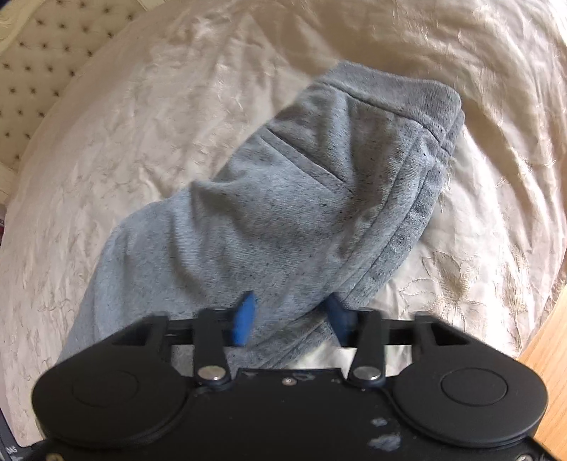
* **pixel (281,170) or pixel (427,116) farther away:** pixel (281,170)
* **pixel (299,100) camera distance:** 21.8 cm
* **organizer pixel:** no organizer visible
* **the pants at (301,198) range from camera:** 18.4 cm
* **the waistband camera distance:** 17.0 cm
